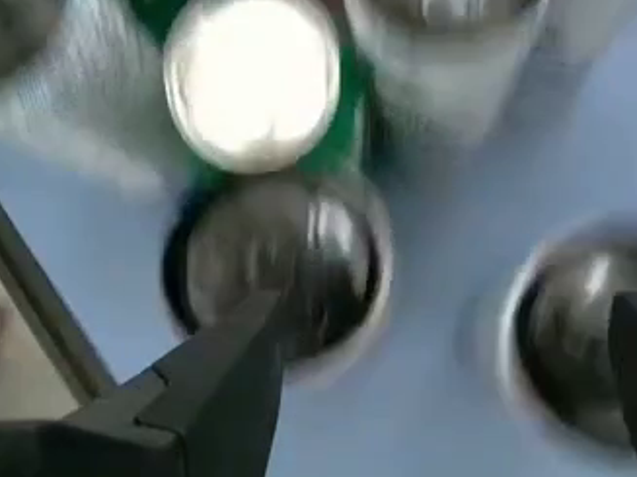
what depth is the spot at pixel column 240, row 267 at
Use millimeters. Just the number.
154
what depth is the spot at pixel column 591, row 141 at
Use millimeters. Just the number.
291
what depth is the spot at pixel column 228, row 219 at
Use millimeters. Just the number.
156
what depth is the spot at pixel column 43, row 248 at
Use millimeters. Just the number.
323
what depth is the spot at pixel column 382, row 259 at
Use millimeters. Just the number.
154
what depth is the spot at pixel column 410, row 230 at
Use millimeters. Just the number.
299
